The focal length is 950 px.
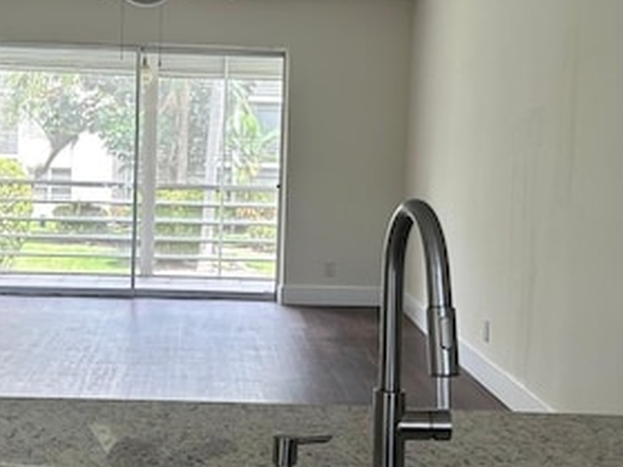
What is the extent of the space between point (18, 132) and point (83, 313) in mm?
1576

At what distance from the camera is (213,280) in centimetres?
775

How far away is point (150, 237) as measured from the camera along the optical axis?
750 centimetres

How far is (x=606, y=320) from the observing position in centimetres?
387

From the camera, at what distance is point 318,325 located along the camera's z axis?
683cm

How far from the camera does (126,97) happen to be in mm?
7254

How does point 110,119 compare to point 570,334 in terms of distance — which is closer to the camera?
point 570,334

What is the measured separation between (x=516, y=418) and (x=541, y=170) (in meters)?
3.12

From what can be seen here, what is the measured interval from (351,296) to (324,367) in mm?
1972

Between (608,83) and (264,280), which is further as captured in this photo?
(264,280)

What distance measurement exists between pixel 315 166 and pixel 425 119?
100 centimetres

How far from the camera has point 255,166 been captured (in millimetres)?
7538

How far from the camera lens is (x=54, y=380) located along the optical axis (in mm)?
4922

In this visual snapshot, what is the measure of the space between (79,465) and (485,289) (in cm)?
435

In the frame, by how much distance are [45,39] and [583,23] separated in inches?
168

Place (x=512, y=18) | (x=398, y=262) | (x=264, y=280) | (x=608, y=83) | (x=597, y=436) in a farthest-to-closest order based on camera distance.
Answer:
(x=264, y=280) > (x=512, y=18) > (x=608, y=83) > (x=597, y=436) > (x=398, y=262)

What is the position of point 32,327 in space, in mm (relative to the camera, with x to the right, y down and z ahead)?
(-1852, 624, 6192)

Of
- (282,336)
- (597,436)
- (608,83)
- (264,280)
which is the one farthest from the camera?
(264,280)

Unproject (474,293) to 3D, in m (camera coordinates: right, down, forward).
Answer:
(0.92, 0.34, 5.61)

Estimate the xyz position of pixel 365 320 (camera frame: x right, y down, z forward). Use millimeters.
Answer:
(379, 631, 7085)

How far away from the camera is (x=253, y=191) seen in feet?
24.8

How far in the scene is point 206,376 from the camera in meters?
5.24

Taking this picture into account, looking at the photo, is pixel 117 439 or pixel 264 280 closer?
pixel 117 439
